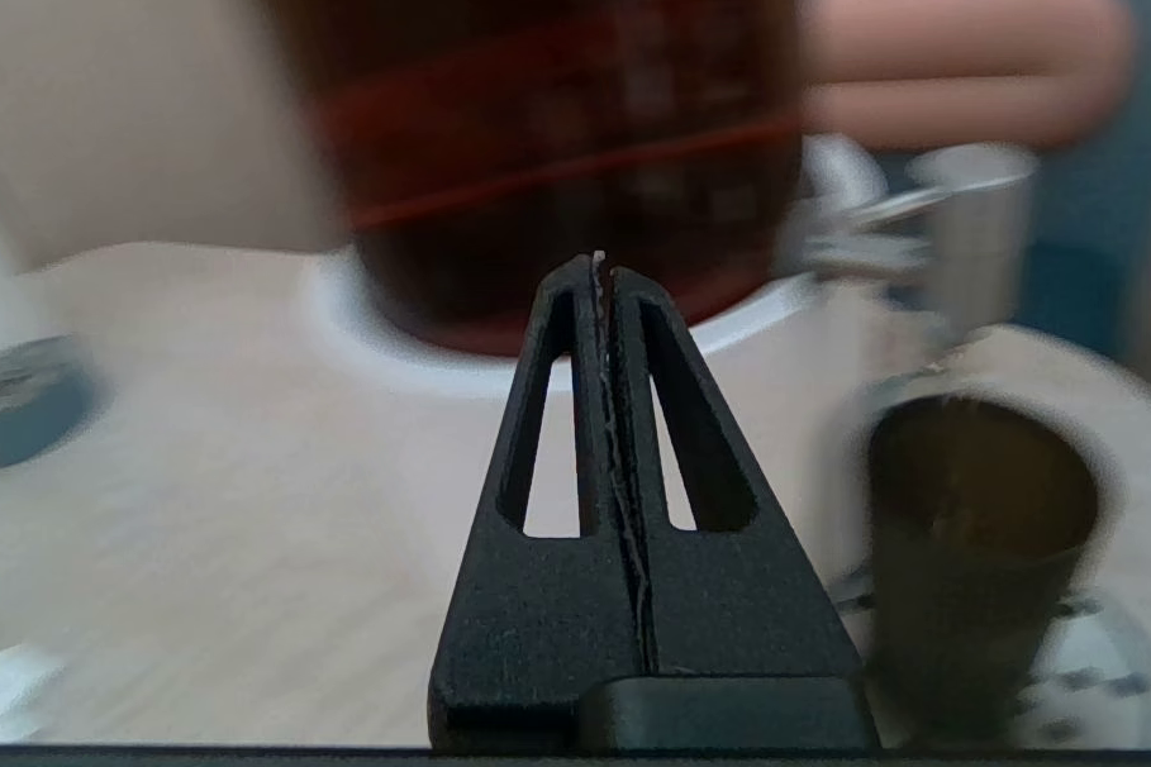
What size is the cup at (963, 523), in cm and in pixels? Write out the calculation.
Real span ≈ 12.3 cm
Edge pixels: (888, 690), (1015, 410)
Span in pixels = sqrt((1015 - 888)^2 + (690 - 410)^2) = 307 px
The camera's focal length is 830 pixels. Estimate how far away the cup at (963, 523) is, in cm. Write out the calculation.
Depth = focal length * real span / span in pixels = 830 * 12.3 / 307 = 33.3 cm
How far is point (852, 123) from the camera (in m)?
1.104
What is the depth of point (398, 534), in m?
0.563
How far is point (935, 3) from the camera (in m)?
0.998
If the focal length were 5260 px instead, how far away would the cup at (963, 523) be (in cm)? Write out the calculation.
Depth = focal length * real span / span in pixels = 5260 * 12.3 / 307 = 210.7 cm
